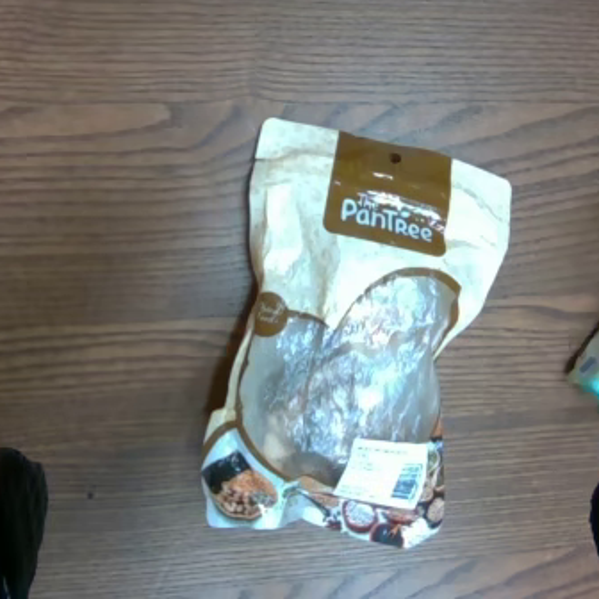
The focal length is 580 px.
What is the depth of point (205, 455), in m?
0.306
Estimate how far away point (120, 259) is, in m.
0.325
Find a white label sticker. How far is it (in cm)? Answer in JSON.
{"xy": [385, 473], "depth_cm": 31.2}
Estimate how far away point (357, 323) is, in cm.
30.7
